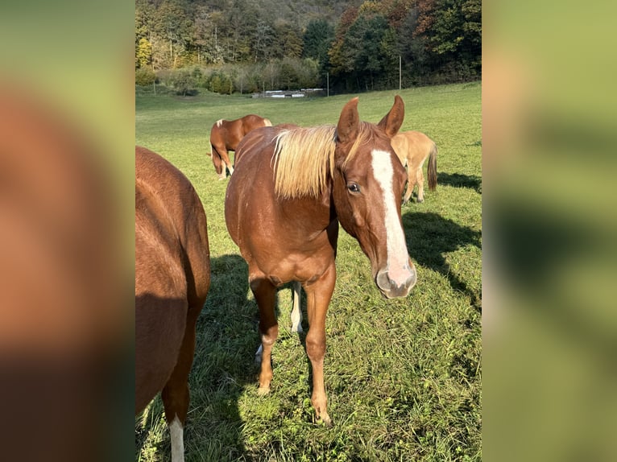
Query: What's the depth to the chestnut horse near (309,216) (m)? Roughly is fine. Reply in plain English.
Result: The estimated depth of the chestnut horse near (309,216) from the camera is 2.24m.
